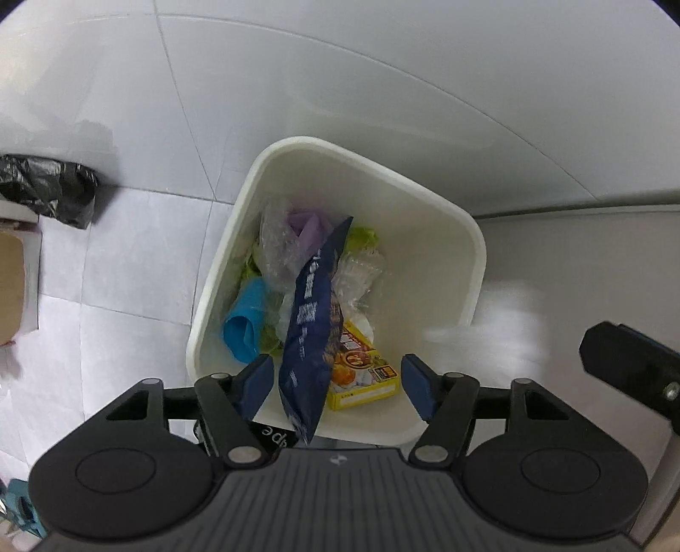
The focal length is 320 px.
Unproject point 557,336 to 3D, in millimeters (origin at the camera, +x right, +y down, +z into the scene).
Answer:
(207, 46, 243)

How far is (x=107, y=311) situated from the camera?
1.862 feet

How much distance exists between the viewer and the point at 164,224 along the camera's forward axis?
596 mm

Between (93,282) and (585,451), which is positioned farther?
(93,282)

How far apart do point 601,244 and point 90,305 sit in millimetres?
876

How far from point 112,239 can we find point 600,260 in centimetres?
81.8

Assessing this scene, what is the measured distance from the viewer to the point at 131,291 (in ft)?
1.911

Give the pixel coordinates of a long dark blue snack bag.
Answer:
(312, 322)

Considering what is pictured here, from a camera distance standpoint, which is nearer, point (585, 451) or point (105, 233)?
point (585, 451)

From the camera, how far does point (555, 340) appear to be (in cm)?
24.4

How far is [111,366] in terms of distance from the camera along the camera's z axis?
57.4 centimetres

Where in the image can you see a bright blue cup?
[242,328]

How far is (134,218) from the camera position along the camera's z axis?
57.1 centimetres

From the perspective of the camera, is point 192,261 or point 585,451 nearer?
point 585,451

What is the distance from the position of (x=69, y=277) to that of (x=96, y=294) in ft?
0.294

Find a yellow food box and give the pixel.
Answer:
[361,374]

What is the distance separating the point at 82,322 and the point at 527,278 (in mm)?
836

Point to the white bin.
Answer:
(433,263)

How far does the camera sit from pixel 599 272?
0.667 ft

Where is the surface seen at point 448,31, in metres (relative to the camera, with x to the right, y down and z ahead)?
(0.051, -0.120, 0.103)

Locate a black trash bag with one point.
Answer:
[50,191]

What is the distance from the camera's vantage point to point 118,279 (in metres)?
0.570
